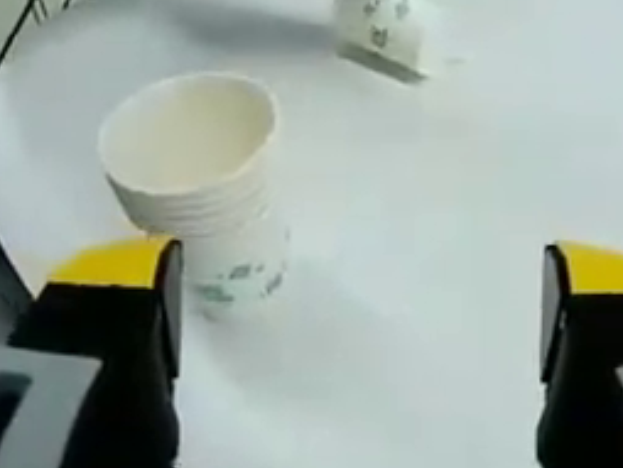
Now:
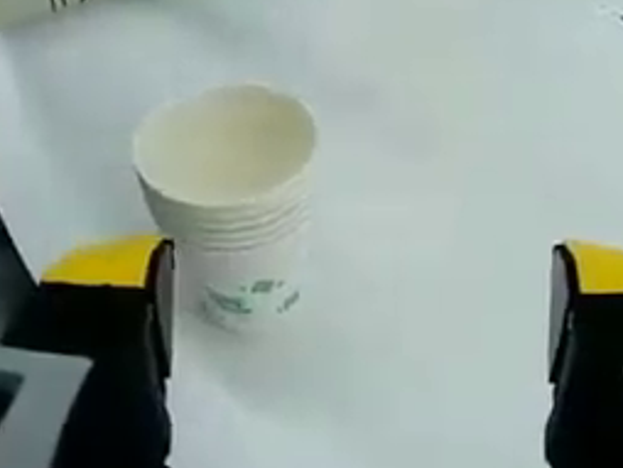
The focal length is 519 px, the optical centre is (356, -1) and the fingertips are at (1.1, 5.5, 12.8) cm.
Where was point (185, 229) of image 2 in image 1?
[155, 220]
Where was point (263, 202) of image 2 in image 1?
[226, 185]
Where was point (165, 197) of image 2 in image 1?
[131, 190]
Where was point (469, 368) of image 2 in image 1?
[461, 346]
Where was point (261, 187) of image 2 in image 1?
[223, 171]
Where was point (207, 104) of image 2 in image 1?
[169, 94]
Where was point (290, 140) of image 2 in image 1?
[250, 123]
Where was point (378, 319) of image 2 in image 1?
[364, 298]
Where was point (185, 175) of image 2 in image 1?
[149, 166]
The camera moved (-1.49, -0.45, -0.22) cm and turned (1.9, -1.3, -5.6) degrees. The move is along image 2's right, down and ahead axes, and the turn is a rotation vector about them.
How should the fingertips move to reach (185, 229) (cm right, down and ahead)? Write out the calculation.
Match in image 1: (155, 220)
Lens distortion: too large to triangulate
Depth ~ 15.9 cm
Right of the camera ~ -5.9 cm
Down from the camera ~ 7.9 cm
From the fingertips = (right, down, depth) - fingertips = (-5.9, 7.9, 15.9) - (1.1, 5.5, 12.8) = (-7.0, 2.4, 3.1) cm
Between the fingers? no
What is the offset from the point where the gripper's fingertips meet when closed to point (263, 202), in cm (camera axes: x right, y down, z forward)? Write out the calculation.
Match in image 1: (226, 185)
Lens distortion: too large to triangulate
Depth ~ 16.1 cm
Right of the camera ~ -3.1 cm
Down from the camera ~ 6.7 cm
From the fingertips = (right, down, depth) - fingertips = (-3.1, 6.7, 16.1) - (1.1, 5.5, 12.8) = (-4.2, 1.2, 3.3) cm
Between the fingers? no
